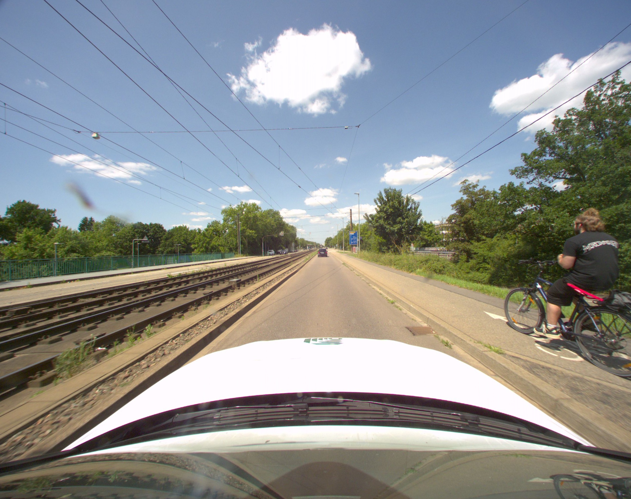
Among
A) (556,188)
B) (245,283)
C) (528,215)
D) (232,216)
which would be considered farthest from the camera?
(232,216)

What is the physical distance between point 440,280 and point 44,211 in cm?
10749

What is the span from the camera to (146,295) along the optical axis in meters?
8.76

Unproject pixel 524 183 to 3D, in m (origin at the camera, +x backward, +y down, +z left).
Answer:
(-15.27, -4.12, -13.24)

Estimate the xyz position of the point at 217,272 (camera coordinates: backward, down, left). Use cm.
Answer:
(-1785, 182, 775)

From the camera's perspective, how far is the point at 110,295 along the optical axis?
8.94 m

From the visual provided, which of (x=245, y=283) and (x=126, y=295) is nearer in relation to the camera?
(x=126, y=295)

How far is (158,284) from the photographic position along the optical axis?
11.7 meters

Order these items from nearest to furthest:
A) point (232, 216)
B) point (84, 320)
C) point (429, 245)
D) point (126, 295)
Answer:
point (84, 320) → point (126, 295) → point (429, 245) → point (232, 216)

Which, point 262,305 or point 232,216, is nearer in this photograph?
point 262,305

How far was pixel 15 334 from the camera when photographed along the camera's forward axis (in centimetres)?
483

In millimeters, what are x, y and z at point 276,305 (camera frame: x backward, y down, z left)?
(-6532, 1571, 1210)

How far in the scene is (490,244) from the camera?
18987mm

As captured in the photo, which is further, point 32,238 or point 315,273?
point 32,238

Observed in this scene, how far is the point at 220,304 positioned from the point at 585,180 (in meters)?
17.7

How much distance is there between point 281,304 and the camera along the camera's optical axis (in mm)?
6594

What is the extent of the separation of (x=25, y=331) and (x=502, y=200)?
18622 millimetres

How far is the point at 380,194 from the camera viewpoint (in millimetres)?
20177

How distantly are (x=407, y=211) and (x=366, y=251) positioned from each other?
26.2 ft

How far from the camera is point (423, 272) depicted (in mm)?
10939

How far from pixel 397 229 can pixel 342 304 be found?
42.4 ft

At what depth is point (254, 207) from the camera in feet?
215

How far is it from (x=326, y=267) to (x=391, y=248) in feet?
18.5
